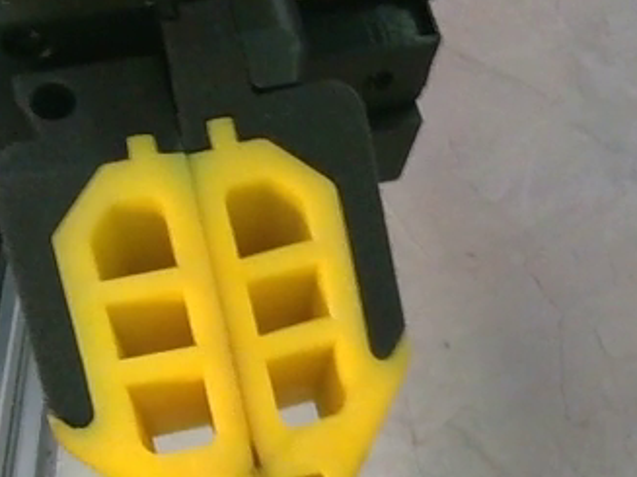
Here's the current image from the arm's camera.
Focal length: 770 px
Need depth of the spot at pixel [106, 345] from the camera. Report lengths in cm. Answer in JSON.
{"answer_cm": 9.7}
I'd like to know the distance between the spot at pixel [78, 265] and the spot at pixel [240, 421]. Report lengths in cm. Answer in JSON.
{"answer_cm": 2.9}
What distance is the spot at pixel [322, 39] from the camera at in cm? Answer in JSON.
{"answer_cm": 13.9}
